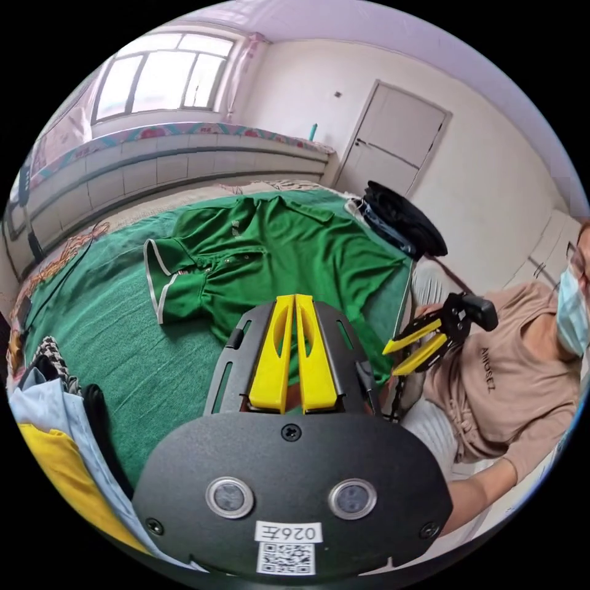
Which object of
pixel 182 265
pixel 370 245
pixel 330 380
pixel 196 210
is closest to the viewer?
pixel 330 380

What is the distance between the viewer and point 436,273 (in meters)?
0.616

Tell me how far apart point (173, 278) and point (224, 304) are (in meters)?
0.146

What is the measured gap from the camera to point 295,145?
1564mm

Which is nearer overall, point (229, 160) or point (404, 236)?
point (404, 236)

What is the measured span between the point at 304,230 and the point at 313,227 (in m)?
0.056

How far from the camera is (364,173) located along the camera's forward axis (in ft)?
7.016

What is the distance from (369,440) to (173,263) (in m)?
0.458

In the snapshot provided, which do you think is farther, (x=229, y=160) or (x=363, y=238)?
(x=229, y=160)

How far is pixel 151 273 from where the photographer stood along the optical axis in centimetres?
31.5

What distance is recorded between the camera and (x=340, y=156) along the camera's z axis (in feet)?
7.086

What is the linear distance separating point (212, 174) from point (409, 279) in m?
1.576

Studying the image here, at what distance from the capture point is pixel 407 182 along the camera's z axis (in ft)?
6.143

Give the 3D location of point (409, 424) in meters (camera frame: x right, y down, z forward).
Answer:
(0.319, 0.354, 0.350)

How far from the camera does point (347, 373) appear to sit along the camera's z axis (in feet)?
0.235

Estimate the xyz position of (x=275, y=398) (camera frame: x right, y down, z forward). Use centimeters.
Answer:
(-0.9, 4.0, 6.3)

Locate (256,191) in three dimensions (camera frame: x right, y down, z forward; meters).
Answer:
(-0.217, -0.586, 0.816)

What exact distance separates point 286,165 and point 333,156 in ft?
3.669

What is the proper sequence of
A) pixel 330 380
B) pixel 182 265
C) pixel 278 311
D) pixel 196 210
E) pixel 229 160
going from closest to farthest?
pixel 330 380 → pixel 278 311 → pixel 182 265 → pixel 196 210 → pixel 229 160

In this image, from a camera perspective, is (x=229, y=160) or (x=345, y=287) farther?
(x=229, y=160)

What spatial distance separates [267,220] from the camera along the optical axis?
60.4 cm

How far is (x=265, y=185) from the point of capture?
3.053 feet

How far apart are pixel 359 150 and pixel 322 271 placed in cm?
280.3
